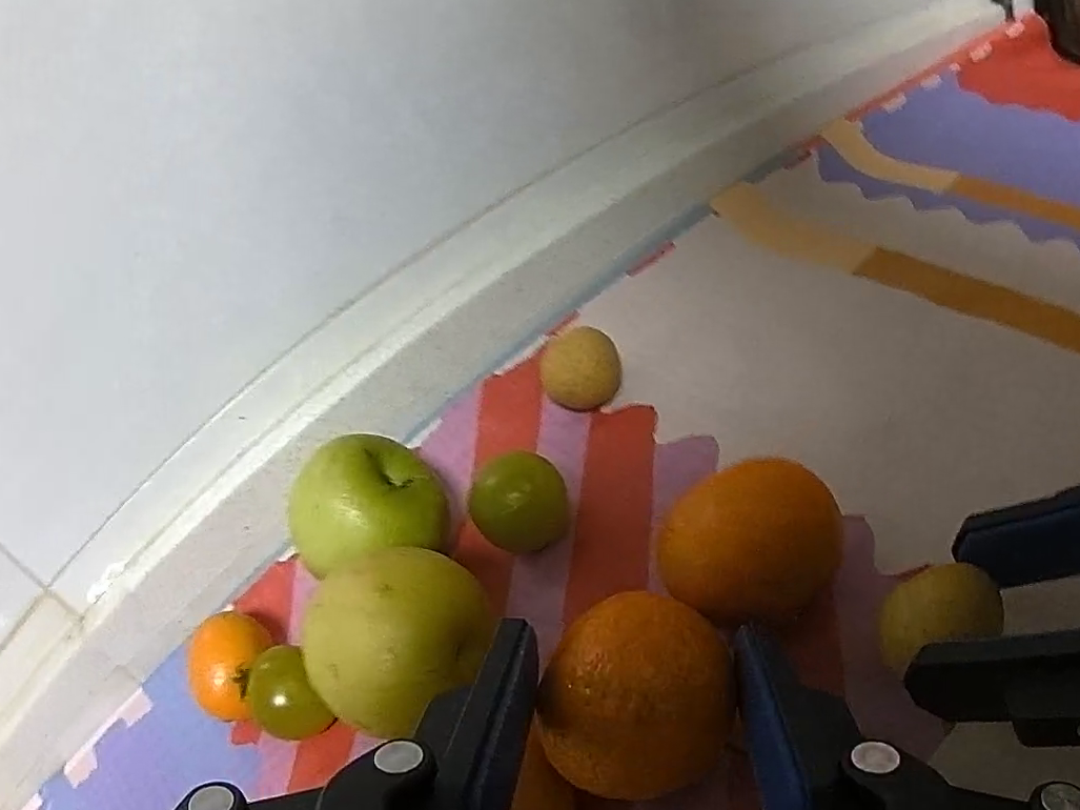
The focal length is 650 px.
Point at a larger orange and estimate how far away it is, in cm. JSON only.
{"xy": [633, 695], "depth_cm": 10.8}
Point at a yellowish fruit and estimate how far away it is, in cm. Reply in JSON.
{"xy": [943, 601], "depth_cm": 11.8}
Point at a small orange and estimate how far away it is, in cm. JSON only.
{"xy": [230, 639], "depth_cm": 16.8}
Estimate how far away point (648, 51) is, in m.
0.234
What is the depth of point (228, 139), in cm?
15.2
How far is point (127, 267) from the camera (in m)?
0.148
